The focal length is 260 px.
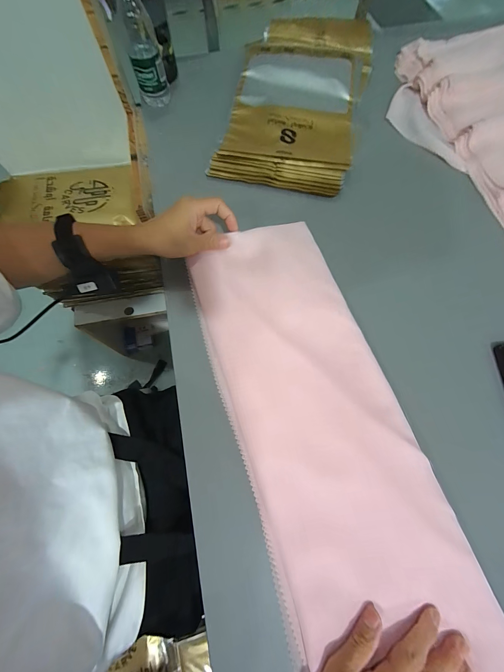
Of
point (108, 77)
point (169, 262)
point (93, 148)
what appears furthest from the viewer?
point (93, 148)

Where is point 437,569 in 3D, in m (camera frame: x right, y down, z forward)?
(0.199, 0.251, 0.283)

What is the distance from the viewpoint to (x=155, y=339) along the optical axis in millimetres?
1099

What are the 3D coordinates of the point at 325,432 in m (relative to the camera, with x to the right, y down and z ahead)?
(0.091, 0.119, 0.327)

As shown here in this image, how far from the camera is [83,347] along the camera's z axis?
1.116 m

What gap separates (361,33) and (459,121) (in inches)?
12.80

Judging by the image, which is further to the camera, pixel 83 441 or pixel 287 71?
pixel 287 71

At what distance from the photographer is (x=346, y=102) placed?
545 mm

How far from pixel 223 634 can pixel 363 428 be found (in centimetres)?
27.1

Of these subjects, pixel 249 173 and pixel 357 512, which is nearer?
pixel 357 512

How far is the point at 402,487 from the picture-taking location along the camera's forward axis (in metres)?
0.302

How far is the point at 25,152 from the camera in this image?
2.041 feet

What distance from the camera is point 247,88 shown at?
548 millimetres

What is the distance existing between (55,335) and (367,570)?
1.269 m

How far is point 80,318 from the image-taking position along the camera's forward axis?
2.620ft

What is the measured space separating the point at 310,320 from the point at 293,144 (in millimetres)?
364

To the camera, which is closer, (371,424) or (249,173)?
(371,424)

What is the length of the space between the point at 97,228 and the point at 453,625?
24.33 inches

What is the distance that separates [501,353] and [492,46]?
69.4cm

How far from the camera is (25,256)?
1.134 feet

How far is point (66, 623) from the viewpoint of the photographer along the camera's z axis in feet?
0.894

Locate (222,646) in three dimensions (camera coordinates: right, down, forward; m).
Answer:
(-0.031, 0.332, 0.282)

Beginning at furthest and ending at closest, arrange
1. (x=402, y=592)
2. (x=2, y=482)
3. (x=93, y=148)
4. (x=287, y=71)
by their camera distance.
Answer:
(x=93, y=148), (x=287, y=71), (x=402, y=592), (x=2, y=482)
